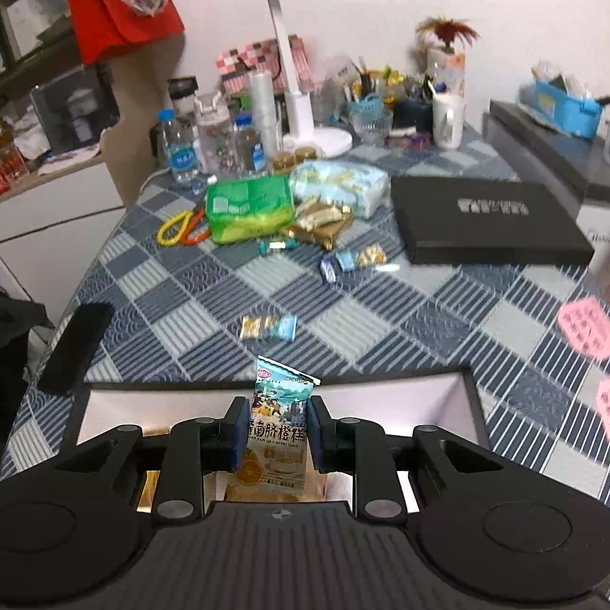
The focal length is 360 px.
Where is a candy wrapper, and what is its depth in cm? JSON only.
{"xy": [255, 326], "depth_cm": 42.2}
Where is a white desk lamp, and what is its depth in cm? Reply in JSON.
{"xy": [334, 141], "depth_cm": 72.5}
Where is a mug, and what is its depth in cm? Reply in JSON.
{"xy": [447, 107], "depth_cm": 60.5}
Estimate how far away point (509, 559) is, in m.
0.04
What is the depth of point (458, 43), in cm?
63.1
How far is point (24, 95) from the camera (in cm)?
79.7
